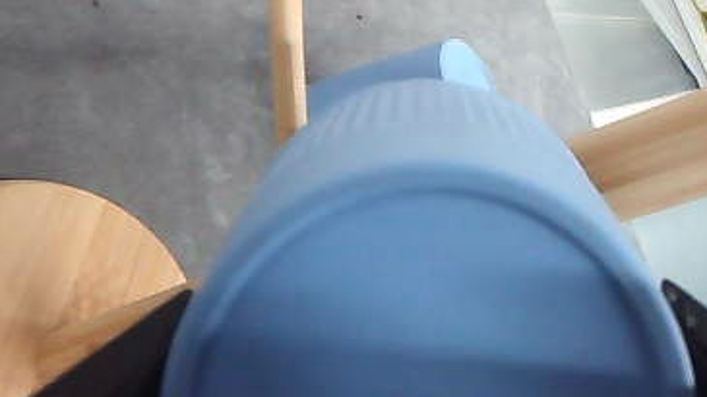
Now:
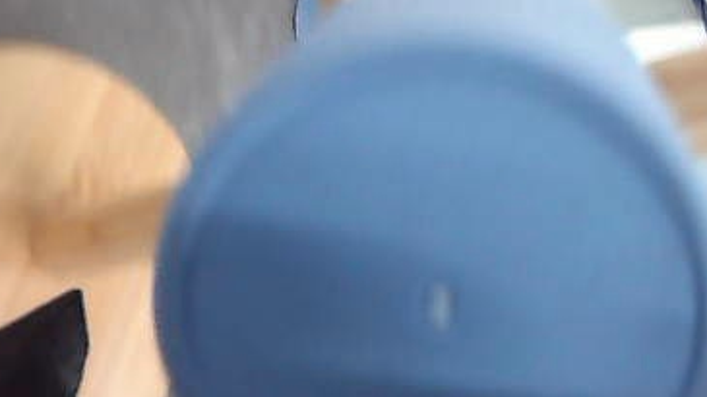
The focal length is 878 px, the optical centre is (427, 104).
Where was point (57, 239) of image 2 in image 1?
[59, 358]
